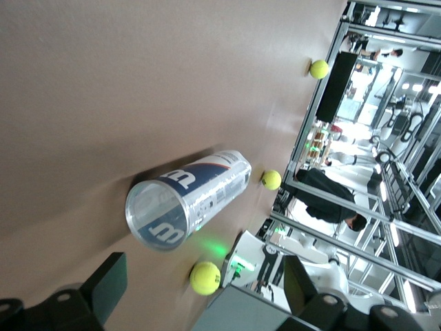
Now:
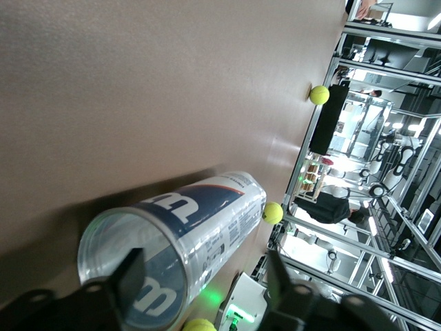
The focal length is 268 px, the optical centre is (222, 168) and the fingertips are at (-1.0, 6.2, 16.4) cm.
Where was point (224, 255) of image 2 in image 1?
[213, 209]
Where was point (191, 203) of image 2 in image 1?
[191, 176]
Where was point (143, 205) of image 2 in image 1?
[161, 178]
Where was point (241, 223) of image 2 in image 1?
[226, 188]
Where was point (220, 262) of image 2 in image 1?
[211, 212]
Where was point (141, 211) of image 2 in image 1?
[160, 181]
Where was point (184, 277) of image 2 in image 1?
[186, 221]
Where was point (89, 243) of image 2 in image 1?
[131, 200]
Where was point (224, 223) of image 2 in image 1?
[212, 189]
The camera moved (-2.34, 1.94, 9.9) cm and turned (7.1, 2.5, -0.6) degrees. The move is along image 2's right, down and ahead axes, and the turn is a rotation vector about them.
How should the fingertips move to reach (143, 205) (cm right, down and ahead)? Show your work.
Same point in image 1: (161, 178)
Lens distortion: small
With the camera's turn undone = (161, 178) rotated by (-7.1, -2.5, 0.6) degrees = (147, 211)
Parallax in y = 211 - 205 = 6 px, too small to triangulate
Estimated depth ≈ 16.6 cm
Right of the camera = (x - centre x) × depth / focal length = (143 - 222) × 16.6 / 268 = -4.9 cm
Down from the camera = (y - centre y) × depth / focal length = (205 - 168) × 16.6 / 268 = 2.3 cm
Offset = (right, down, depth) - fingertips = (-4.9, 2.3, 16.6) - (-1.0, 6.2, 16.4) = (-3.9, -3.9, 0.2) cm
Between the fingers? no
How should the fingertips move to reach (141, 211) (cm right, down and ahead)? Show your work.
Same point in image 1: (160, 181)
Lens distortion: small
With the camera's turn undone = (160, 181) rotated by (-7.1, -2.5, 0.6) degrees = (146, 214)
Parallax in x = 146 - 141 = 5 px, too small to triangulate
Estimated depth ≈ 15.5 cm
Right of the camera = (x - centre x) × depth / focal length = (141 - 222) × 15.5 / 268 = -4.7 cm
Down from the camera = (y - centre y) × depth / focal length = (211 - 168) × 15.5 / 268 = 2.5 cm
Offset = (right, down, depth) - fingertips = (-4.7, 2.5, 15.5) - (-1.0, 6.2, 16.4) = (-3.7, -3.7, -0.9) cm
Between the fingers? no
